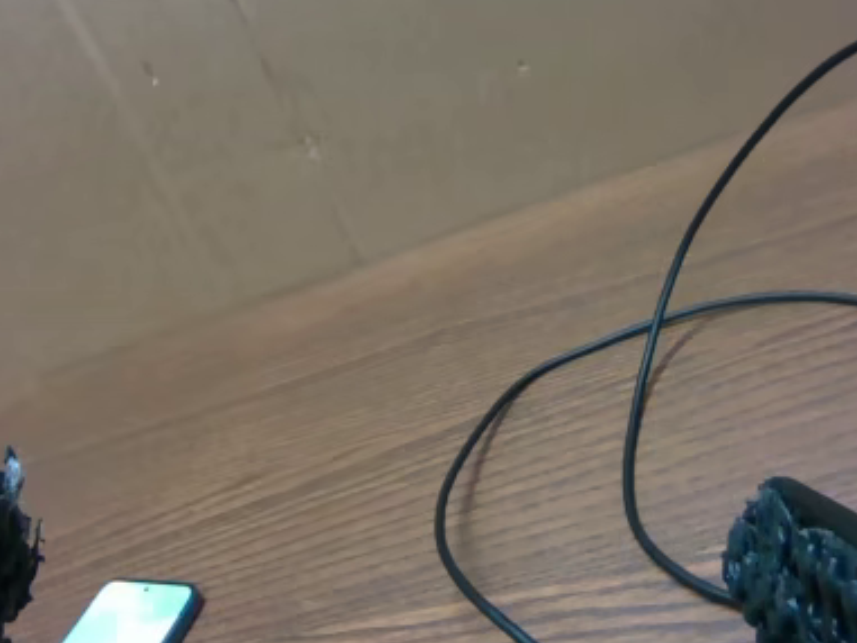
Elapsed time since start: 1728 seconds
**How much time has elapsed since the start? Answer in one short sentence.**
1728 seconds have elapsed since the start.

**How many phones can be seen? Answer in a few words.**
Just one phone.

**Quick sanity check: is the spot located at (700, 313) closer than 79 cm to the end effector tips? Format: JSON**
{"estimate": true}

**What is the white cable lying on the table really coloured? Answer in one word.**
Black

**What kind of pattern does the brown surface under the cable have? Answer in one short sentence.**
It has a streaky wood grain pattern.

